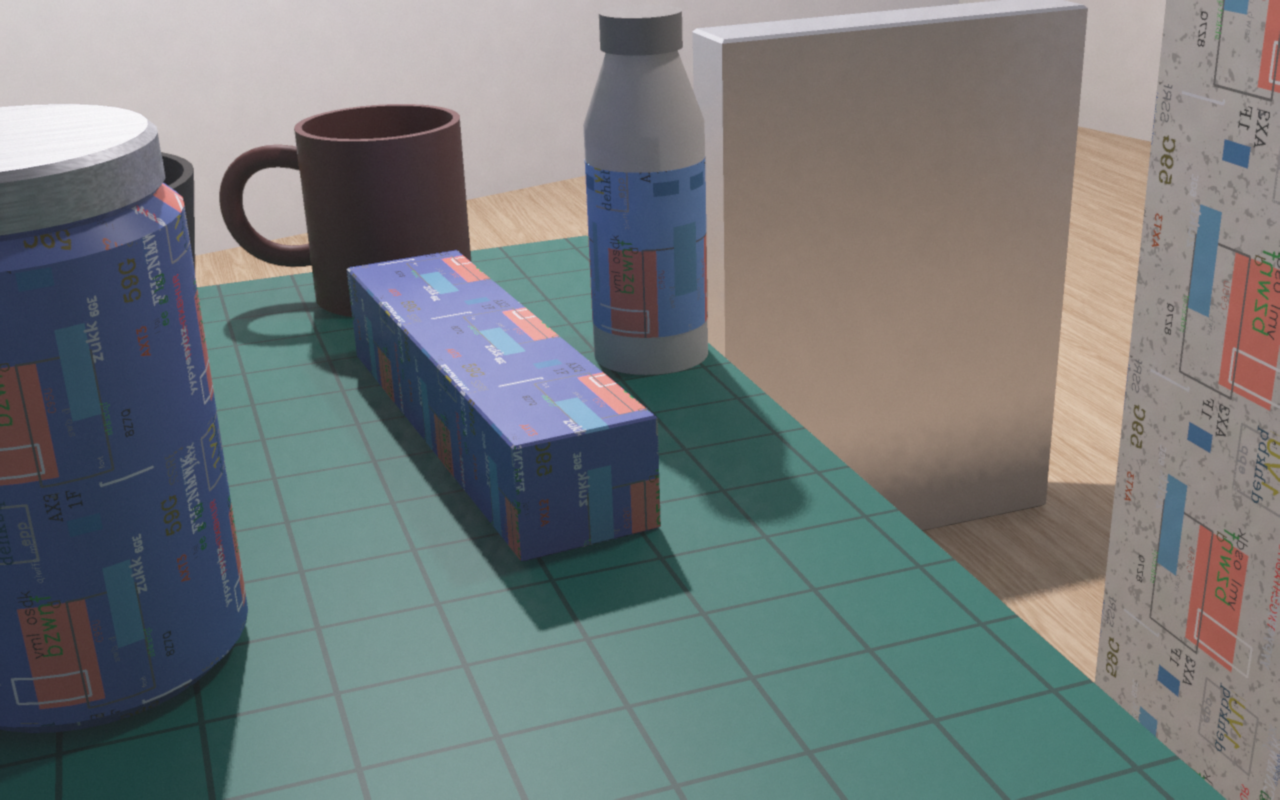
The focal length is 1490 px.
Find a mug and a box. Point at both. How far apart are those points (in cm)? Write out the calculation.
Mug: pixel (361, 192), depth ≈ 61.0 cm
Box: pixel (507, 405), depth ≈ 44.6 cm
Offset in the image plane ≈ 11.4 cm
Depth offset = 61.0 - 44.6 = 16.4 cm
Total distance = √(offset in the image plane² + depth offset²) = √(11.4² + 16.4²) = 20.0 cm
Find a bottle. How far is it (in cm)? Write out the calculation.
Location: (646, 197)
Opposite edges: (586, 191), (705, 188)
Span in the image = √((705 - 586)² + (191 - 188)²) = 119 px
Actual span ≈ 4.4 cm
Distance = focal length · actual span / span in the image = 1490 · 4.4 / 119 = 55.1 cm
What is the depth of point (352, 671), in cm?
38.5
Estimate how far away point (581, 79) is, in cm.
369.6
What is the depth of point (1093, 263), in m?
3.019
